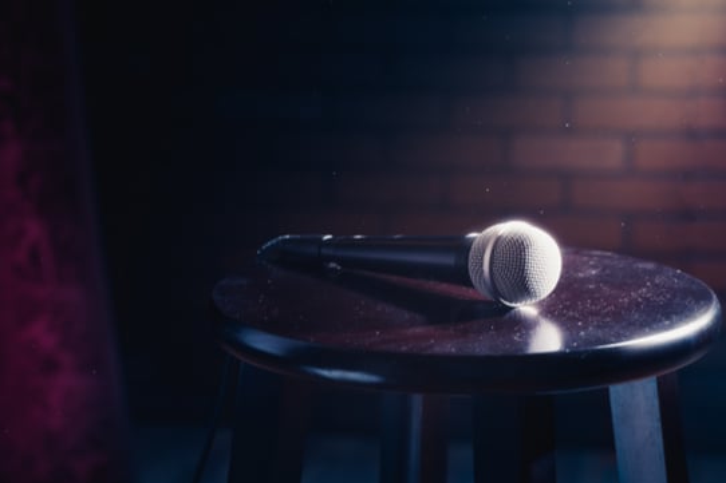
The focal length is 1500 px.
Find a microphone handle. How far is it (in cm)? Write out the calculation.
Position in the image: (379, 254)
Edges: (261, 249), (465, 260)
Span in the image = √((465 - 261)² + (260 - 249)²) = 204 px
True span ≈ 12.5 cm
Distance from the camera = focal length · true span / span in the image = 1500 · 12.5 / 204 = 91.9 cm
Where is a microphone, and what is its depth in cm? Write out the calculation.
Position in the image: (441, 258)
Edges: (261, 248), (561, 266)
Span in the image = √((561 - 261)² + (266 - 248)²) = 301 px
True span ≈ 17.4 cm
Distance from the camera = focal length · true span / span in the image = 1500 · 17.4 / 301 = 86.7 cm
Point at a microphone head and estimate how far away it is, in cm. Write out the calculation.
Position in the image: (515, 262)
Edges: (468, 258), (561, 268)
Span in the image = √((561 - 468)² + (268 - 258)²) = 94 px
True span ≈ 5.3 cm
Distance from the camera = focal length · true span / span in the image = 1500 · 5.3 / 94 = 84.6 cm
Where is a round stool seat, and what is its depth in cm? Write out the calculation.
Position in the image: (470, 325)
Edges: (217, 329), (715, 325)
Span in the image = √((715 - 217)² + (329 - 325)²) = 498 px
True span ≈ 27.0 cm
Distance from the camera = focal length · true span / span in the image = 1500 · 27.0 / 498 = 81.3 cm
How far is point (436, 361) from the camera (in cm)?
75.9
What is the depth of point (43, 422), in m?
1.350
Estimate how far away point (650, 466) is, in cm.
85.4
